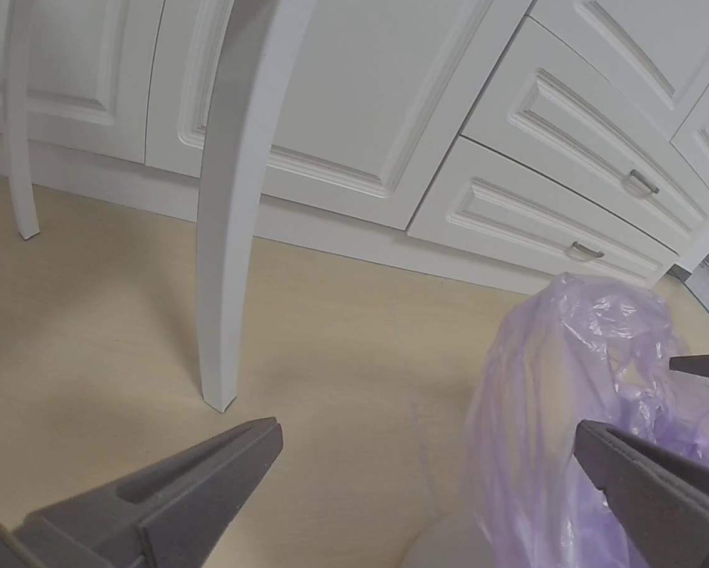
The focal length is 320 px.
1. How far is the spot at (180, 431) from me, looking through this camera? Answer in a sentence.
The range from the camera to the spot at (180, 431) is 291 mm.
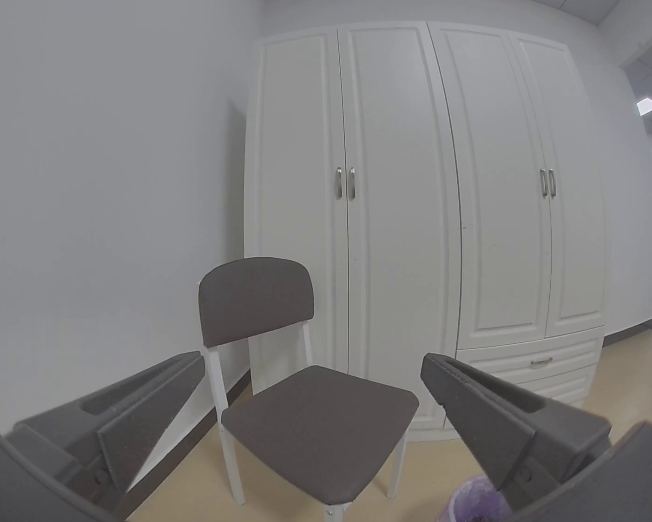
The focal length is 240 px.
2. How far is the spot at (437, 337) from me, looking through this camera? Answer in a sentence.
The range from the camera to the spot at (437, 337) is 819 mm.
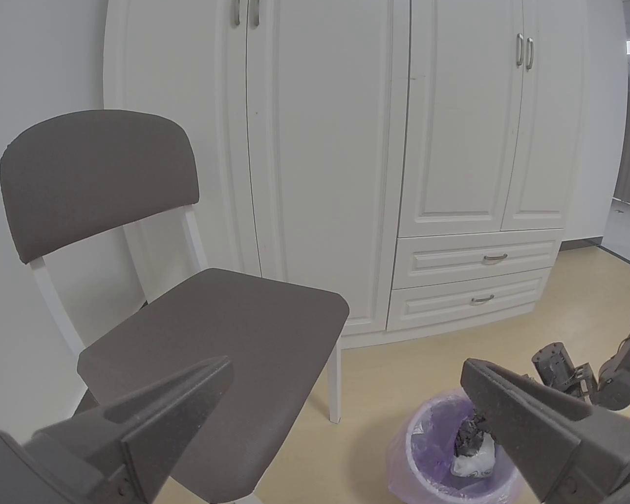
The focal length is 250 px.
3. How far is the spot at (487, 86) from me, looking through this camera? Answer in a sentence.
The range from the camera to the spot at (487, 86) is 528 mm.
